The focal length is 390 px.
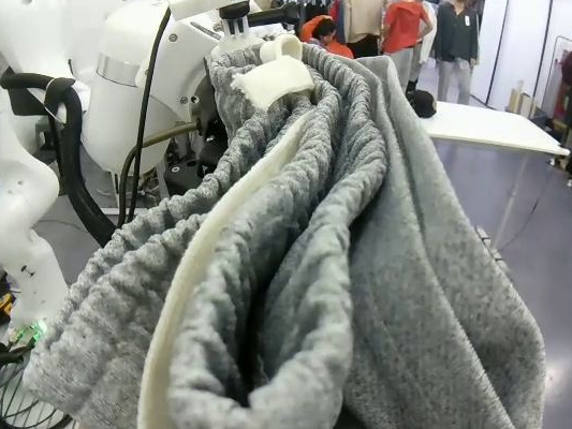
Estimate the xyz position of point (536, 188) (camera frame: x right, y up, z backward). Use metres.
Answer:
(2.312, 0.261, -3.084)

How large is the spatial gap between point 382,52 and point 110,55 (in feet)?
12.670

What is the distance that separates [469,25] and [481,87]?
2103 mm

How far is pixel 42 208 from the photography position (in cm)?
67.6

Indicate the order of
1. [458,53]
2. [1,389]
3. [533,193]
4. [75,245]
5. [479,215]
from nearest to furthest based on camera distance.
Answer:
1. [1,389]
2. [75,245]
3. [479,215]
4. [533,193]
5. [458,53]

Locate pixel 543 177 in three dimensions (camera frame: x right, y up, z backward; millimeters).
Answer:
(2575, 391, -3293)

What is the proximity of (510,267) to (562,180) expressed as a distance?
1930 mm

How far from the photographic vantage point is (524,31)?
4.294 metres

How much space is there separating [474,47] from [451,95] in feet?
2.294

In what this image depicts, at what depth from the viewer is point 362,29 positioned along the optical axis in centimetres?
368.6

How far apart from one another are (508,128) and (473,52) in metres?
2.577

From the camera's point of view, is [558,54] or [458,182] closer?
[458,182]

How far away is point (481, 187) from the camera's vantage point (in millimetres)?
3039

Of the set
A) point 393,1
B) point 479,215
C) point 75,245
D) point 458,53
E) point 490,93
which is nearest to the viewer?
point 75,245

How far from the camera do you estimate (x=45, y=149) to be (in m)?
3.161

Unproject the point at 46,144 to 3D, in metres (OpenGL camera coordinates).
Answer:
(-2.236, 0.670, -3.122)

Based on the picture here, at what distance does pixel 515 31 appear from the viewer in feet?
14.707

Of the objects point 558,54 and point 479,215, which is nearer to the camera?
point 479,215

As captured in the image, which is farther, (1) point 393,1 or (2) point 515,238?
(1) point 393,1

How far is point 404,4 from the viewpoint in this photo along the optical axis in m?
3.274

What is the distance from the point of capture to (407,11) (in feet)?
10.775

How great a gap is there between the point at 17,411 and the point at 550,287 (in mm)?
2596

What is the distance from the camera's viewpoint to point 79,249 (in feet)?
7.470
